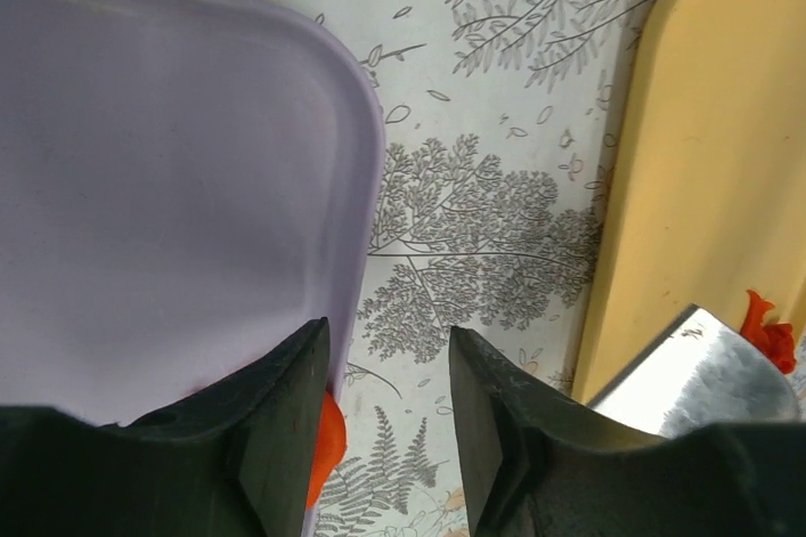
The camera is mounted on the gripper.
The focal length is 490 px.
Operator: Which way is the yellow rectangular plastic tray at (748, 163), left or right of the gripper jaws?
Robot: Right.
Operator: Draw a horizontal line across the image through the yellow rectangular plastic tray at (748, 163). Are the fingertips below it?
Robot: Yes.
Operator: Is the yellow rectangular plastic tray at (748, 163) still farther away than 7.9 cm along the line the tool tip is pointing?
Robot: yes
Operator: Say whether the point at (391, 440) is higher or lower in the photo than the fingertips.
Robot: Lower.
